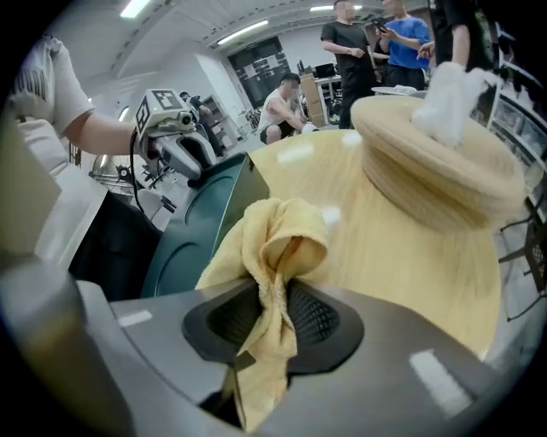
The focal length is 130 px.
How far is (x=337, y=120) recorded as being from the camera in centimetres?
185.6

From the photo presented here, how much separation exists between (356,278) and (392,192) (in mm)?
118

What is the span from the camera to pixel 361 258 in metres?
0.124

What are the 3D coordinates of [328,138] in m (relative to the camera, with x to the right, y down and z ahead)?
(0.133, -0.192, 0.287)

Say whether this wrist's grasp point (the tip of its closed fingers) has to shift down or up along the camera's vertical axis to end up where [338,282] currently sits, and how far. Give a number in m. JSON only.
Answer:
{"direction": "down", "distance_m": 0.024}

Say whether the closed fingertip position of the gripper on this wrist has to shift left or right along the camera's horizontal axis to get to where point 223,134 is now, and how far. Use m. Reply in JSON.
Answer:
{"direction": "left", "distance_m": 1.274}

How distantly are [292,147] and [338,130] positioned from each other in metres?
0.138

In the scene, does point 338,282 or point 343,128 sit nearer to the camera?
point 338,282

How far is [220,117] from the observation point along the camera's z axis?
249.9cm

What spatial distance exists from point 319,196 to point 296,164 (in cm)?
11.8

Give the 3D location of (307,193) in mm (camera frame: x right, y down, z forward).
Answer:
(53, -36, 215)

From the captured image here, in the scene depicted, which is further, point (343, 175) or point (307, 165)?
point (307, 165)

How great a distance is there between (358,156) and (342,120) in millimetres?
1695

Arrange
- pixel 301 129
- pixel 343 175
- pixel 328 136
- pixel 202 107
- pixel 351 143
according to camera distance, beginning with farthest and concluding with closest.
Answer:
pixel 202 107 > pixel 301 129 > pixel 328 136 > pixel 351 143 > pixel 343 175

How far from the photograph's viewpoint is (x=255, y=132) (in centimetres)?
299.5

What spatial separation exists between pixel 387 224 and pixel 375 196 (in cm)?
4.6

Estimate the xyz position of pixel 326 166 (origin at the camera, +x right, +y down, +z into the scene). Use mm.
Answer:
(98, -95, 235)

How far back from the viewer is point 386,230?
0.126 m

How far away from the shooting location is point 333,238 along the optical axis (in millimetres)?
151

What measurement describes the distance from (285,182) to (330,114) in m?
2.542

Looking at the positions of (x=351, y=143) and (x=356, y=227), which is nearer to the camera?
(x=356, y=227)

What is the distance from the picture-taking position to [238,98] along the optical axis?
10.004ft

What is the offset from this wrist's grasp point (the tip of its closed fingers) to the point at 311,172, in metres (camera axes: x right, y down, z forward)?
(0.076, -0.134, 0.134)

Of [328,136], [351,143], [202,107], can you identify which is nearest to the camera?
[351,143]

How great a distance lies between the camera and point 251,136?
2963 millimetres

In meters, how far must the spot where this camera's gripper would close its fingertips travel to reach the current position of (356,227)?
0.120

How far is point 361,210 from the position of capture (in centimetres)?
15.5
